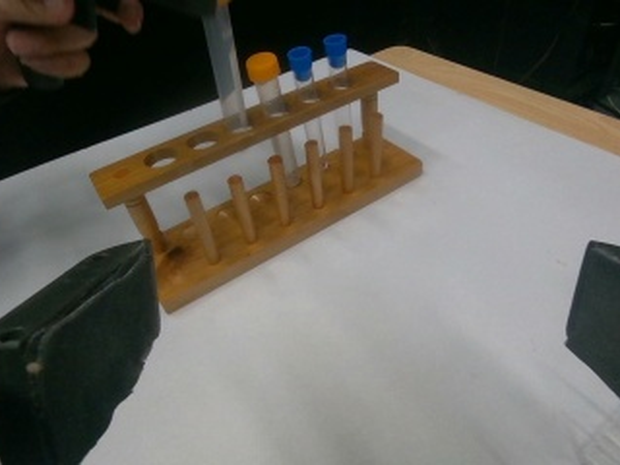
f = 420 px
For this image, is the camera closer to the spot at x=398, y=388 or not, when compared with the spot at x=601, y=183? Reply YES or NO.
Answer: YES.
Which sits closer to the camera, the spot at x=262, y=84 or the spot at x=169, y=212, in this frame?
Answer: The spot at x=262, y=84.
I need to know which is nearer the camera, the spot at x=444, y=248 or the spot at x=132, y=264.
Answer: The spot at x=132, y=264.
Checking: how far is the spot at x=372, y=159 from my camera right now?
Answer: Around 34.3 cm.
